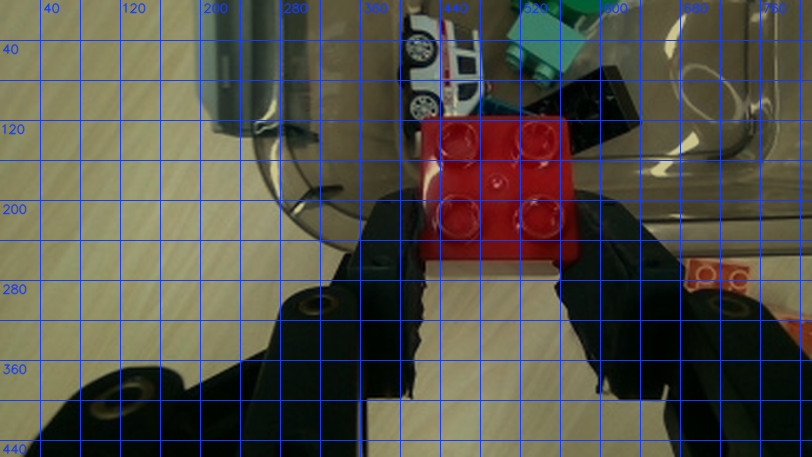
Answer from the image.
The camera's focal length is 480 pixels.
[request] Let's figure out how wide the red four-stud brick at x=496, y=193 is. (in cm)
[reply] 3.2 cm
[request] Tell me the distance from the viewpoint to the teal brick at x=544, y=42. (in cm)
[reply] 21.5 cm
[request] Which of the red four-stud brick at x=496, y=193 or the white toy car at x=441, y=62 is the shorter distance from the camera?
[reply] The red four-stud brick
